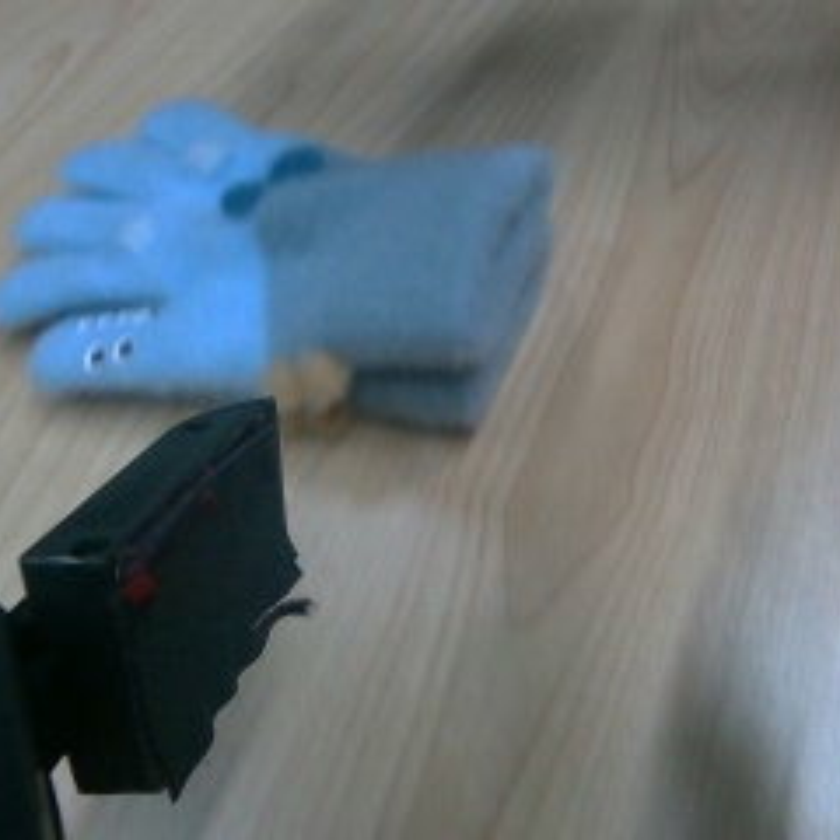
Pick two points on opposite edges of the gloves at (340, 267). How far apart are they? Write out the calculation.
Actual span ≈ 13.2 cm
Edge pixels: (14, 238), (541, 286)
Span in pixels = √((541 − 14)² + (286 − 238)²) = 529 px
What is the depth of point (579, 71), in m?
0.240
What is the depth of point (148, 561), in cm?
6.8
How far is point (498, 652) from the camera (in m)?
0.132
